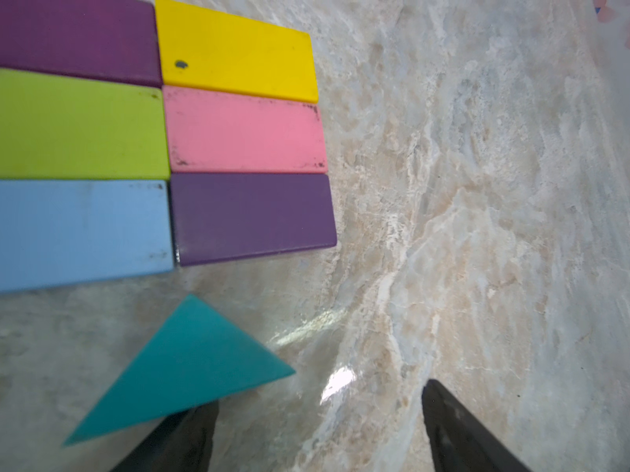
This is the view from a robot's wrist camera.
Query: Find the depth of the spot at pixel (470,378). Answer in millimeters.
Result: 152 mm
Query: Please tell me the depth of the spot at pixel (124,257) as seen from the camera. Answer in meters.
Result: 0.08 m
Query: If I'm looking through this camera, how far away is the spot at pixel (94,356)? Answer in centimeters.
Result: 9 cm
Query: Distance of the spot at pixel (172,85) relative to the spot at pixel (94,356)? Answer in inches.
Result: 3 in
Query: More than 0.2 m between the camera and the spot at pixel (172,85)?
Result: nope
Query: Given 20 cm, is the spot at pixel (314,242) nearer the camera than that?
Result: yep
